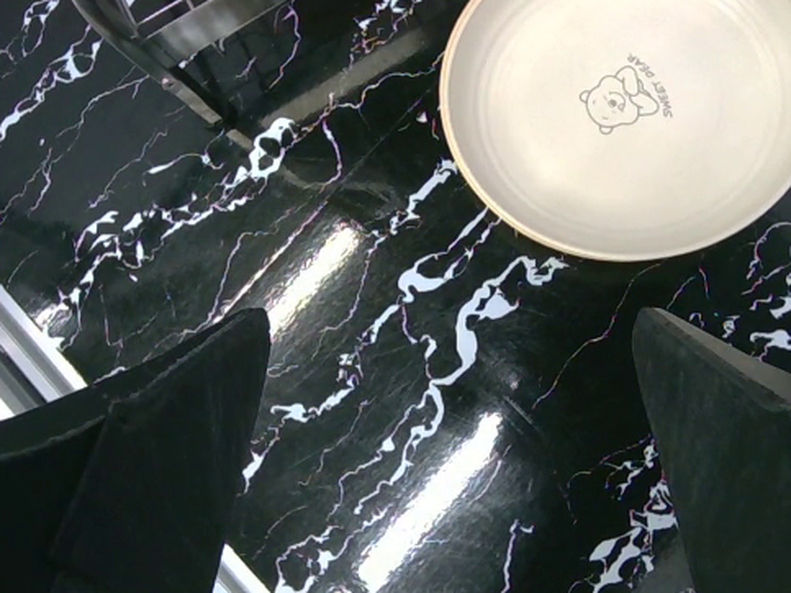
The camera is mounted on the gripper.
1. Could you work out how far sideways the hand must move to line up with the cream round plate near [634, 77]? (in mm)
right: 106
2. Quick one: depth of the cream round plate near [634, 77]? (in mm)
373
